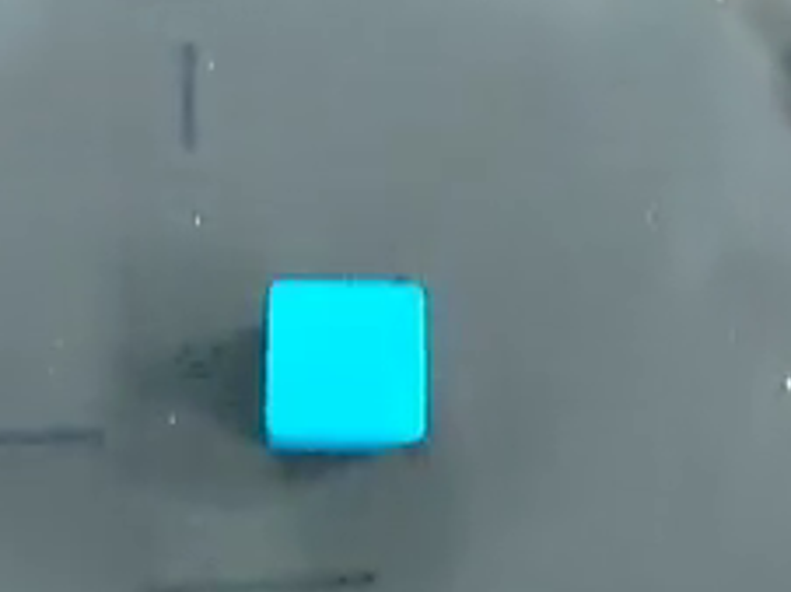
Measured across, the small bright blue cube at [348, 341] comes to 3.0 centimeters.
